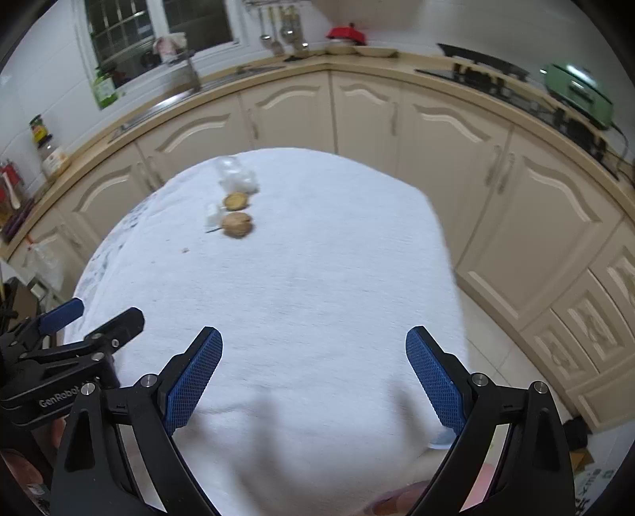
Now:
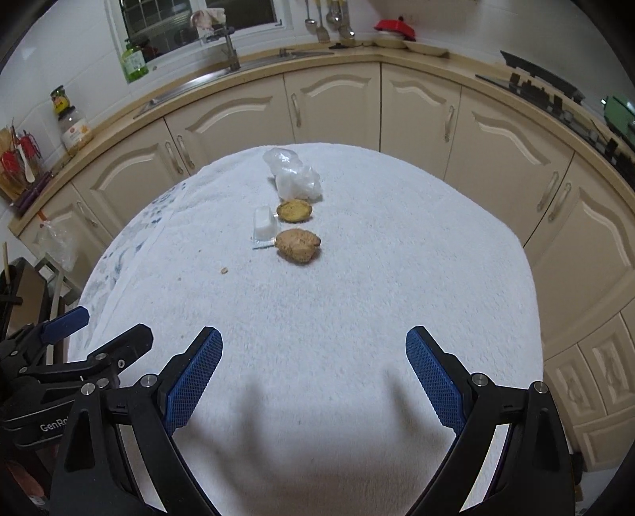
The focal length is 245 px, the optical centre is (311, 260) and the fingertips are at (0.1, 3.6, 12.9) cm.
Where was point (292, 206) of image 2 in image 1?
[233, 197]
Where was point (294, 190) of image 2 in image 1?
[236, 186]
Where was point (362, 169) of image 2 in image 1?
[293, 164]
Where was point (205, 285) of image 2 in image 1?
[171, 262]
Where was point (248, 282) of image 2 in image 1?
[201, 255]
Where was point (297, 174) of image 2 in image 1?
[237, 173]
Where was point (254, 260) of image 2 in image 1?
[206, 240]
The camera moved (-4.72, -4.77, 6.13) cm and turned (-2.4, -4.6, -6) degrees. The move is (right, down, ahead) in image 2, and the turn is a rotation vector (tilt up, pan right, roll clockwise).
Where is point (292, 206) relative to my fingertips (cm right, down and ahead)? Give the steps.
Same point in image 1: (233, 197)
Lens distortion: too large to triangulate
Estimated depth ≈ 23.9 cm
Right of the camera = (x - centre x) * depth / focal length = (292 - 311) * 23.9 / 245 = -1.9 cm
Down from the camera = (y - centre y) * depth / focal length = (206 - 260) * 23.9 / 245 = -5.3 cm
Offset = (right, down, depth) - fingertips = (-1.9, -5.3, 23.9) - (0.1, 3.6, 12.9) = (-2.0, -8.9, 11.0) cm
Between the fingers? no
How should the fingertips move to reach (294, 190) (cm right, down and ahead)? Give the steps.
Same point in image 1: (236, 186)
Lens distortion: too large to triangulate
Estimated depth ≈ 24.8 cm
Right of the camera ≈ -1.8 cm
Down from the camera ≈ -7.3 cm
Offset = (right, down, depth) - fingertips = (-1.8, -7.3, 24.8) - (0.1, 3.6, 12.9) = (-1.9, -10.9, 11.9) cm
Between the fingers? no
